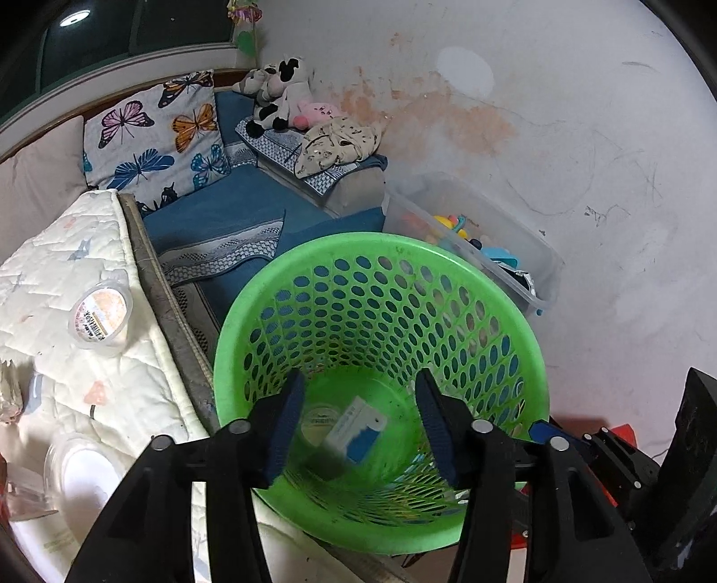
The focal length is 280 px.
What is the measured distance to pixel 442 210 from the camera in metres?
0.780

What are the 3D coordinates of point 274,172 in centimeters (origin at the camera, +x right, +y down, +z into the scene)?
(-33.2, -53.2, 98.2)

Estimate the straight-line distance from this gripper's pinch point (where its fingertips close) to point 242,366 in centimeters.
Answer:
9.0

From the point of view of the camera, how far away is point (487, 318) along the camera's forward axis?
0.266 meters

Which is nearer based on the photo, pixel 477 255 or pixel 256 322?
pixel 256 322

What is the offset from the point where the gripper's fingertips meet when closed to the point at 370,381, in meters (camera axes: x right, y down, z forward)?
(0.021, 0.086, 0.293)

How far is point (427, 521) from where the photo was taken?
0.463ft

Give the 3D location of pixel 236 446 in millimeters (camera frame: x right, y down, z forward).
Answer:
(-35, 41, 67)

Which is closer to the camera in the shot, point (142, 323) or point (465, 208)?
point (142, 323)

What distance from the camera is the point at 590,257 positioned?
543mm

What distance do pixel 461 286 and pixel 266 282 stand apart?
19.3 centimetres

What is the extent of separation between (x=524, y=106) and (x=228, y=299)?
89.9 centimetres

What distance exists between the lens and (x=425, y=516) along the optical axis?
0.501ft

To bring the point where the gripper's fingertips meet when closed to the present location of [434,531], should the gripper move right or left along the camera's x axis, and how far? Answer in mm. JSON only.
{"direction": "right", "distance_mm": 47}

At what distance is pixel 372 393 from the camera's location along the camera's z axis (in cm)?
41.1

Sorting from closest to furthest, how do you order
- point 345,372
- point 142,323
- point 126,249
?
1. point 142,323
2. point 126,249
3. point 345,372

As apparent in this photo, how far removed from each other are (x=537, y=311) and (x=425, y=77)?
2.459ft

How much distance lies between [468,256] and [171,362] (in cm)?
49.5

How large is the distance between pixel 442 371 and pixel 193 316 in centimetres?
51.1

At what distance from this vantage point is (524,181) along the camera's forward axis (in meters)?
0.601

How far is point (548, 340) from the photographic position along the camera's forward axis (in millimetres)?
733

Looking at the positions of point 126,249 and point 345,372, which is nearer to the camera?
point 126,249

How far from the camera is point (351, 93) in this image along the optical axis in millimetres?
820

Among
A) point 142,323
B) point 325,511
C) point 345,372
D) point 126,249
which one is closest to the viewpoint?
point 325,511

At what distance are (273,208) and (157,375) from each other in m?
0.798

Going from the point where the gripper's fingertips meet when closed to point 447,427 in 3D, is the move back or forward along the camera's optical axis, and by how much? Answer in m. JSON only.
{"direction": "back", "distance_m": 0.051}

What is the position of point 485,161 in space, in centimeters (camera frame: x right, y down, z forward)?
(36.4, -41.1, 65.1)
